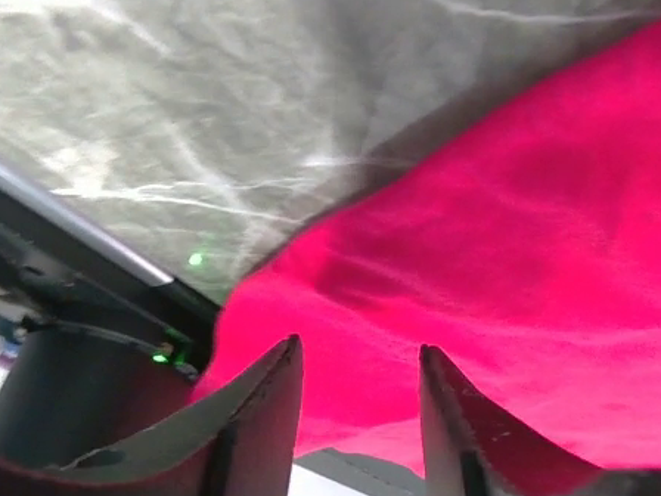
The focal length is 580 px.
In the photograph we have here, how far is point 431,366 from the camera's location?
0.121 m

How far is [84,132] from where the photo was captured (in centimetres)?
14.3

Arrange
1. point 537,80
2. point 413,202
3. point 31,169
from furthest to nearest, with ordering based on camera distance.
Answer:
point 31,169
point 413,202
point 537,80

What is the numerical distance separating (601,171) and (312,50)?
60 mm

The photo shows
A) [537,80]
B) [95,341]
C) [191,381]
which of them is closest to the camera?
[537,80]

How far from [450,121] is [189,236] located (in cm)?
9.2

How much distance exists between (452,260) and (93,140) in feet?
0.298

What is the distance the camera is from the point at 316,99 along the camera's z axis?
117 millimetres

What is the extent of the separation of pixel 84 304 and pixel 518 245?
0.151 metres

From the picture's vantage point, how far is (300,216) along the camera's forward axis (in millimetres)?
153

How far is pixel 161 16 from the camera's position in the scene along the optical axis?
109 mm

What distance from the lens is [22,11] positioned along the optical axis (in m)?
0.115

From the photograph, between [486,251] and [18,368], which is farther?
[18,368]

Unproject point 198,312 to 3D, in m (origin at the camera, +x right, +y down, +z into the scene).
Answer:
(-0.049, 0.024, 0.219)

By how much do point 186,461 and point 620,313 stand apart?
12.0 centimetres

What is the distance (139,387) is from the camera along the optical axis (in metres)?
0.203

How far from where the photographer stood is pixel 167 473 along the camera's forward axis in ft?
0.213

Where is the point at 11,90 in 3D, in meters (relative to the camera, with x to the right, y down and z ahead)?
(-0.070, -0.034, 0.136)

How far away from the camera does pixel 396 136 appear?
0.395 ft

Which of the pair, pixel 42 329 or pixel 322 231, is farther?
pixel 42 329

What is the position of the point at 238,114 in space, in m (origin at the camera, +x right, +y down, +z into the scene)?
(-0.019, -0.028, 0.126)

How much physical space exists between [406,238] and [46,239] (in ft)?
0.366

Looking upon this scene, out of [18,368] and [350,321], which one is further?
[18,368]
